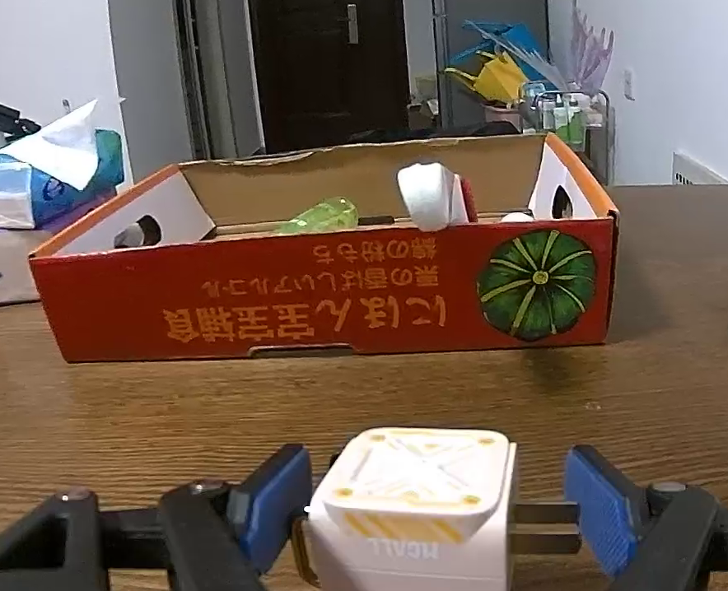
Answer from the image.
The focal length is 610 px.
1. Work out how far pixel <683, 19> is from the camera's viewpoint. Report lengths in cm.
121.0 cm
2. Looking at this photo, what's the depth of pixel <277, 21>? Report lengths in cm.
441.1 cm
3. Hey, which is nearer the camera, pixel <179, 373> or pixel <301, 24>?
Pixel <179, 373>
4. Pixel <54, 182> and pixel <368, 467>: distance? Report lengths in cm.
42.9 cm
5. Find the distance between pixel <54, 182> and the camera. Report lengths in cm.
44.4 cm
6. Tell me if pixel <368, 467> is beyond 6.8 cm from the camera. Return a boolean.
True
